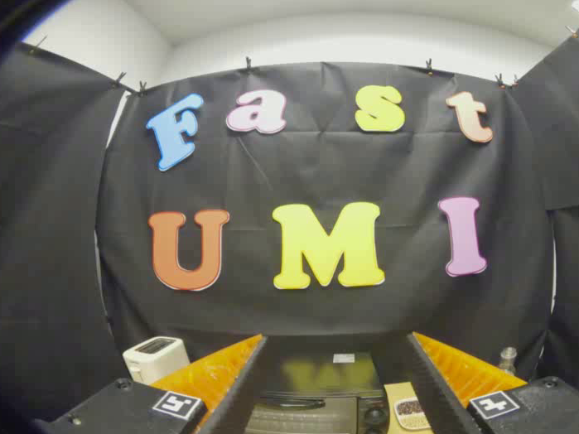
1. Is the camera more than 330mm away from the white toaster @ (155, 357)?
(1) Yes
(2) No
1
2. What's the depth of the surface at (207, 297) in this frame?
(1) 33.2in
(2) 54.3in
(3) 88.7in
1
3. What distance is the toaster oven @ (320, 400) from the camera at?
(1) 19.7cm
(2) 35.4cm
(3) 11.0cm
2
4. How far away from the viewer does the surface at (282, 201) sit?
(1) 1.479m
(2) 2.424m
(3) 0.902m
3
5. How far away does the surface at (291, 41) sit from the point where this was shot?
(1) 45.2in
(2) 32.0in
1
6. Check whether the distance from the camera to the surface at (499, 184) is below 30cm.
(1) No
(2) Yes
1
